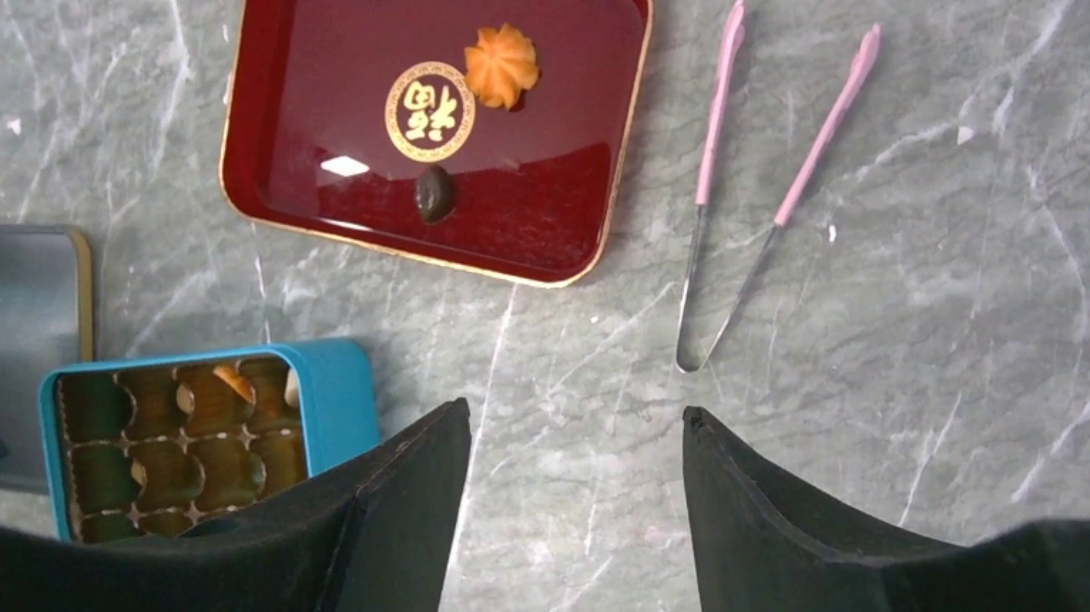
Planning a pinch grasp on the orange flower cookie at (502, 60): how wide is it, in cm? Approx. 4.0 cm.
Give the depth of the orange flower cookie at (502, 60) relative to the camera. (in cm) Approx. 32.5 cm.
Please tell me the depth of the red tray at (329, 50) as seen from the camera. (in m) Approx. 0.362 m.
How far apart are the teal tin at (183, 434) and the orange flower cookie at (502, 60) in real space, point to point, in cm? Approx. 27.5 cm.
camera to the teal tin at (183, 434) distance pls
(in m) Approx. 0.349 m.
